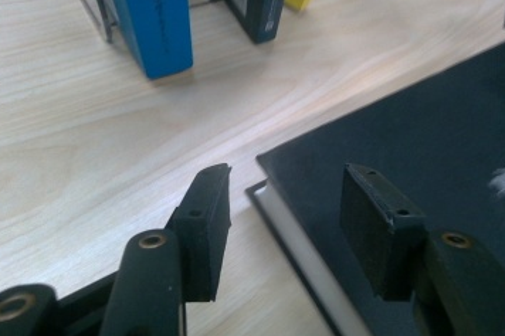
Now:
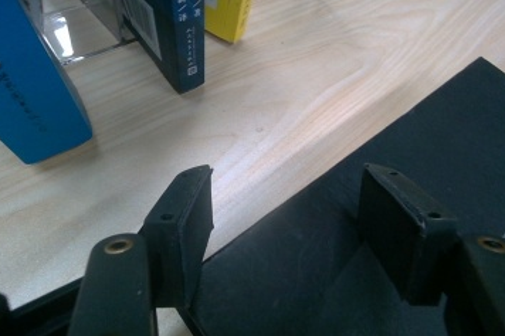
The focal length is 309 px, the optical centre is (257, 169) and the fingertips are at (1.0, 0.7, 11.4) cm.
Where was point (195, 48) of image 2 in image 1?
[275, 6]
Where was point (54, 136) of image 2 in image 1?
[171, 59]
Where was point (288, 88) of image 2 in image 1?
[342, 52]
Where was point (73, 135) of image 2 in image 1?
[182, 61]
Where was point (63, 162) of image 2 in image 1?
[169, 82]
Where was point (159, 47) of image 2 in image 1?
[246, 2]
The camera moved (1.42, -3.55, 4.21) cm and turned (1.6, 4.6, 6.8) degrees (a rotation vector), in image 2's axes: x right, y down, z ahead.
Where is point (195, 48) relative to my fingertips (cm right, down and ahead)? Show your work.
In image 1: (275, 6)
Lens distortion: small
Corrected for the turn = (275, 6) rotated by (-1.6, -4.6, -6.8) degrees = (231, 17)
Parallax in x = 231 - 195 = 36 px
Pixels from centre = 231 - 257 = -26 px
Depth = (focal length · move right - pixels from centre · move ahead) / parallax = (309 · 1.42 - (-26) · 4.21) / 36 = (438.78 - (-109.46)) / 36 = 548.24 / 36 = 15.2 cm
Right of the camera = (x - centre x) · depth / focal length = (195 - 257) · 15.2 / 309 = -3.0 cm
Down from the camera = (y - centre y) · depth / focal length = (48 - 169) · 15.2 / 309 = -6.0 cm
Offset = (right, down, depth) - fingertips = (-3.0, -6.0, 15.2) - (1.0, 0.7, 11.4) = (-4.0, -6.7, 3.8) cm
If I closed now, would that point be between the fingertips? no
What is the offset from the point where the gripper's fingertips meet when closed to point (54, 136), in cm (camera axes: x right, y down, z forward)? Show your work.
In image 1: (171, 59)
Lens distortion: small
Corrected for the turn = (171, 59) rotated by (-1.6, -4.6, -6.8) degrees = (132, 78)
Parallax in x = 132 - 54 = 78 px
Pixels from centre = 132 - 257 = -125 px
Depth = (focal length · move right - pixels from centre · move ahead) / parallax = (309 · 1.42 - (-125) · 4.21) / 78 = (438.78 - (-526.25)) / 78 = 965.03 / 78 = 12.4 cm
Right of the camera = (x - centre x) · depth / focal length = (54 - 257) · 12.4 / 309 = -8.1 cm
Down from the camera = (y - centre y) · depth / focal length = (136 - 169) · 12.4 / 309 = -1.3 cm
Offset = (right, down, depth) - fingertips = (-8.1, -1.3, 12.4) - (1.0, 0.7, 11.4) = (-9.1, -2.0, 1.0) cm
If I closed now, would that point be between the fingertips? no
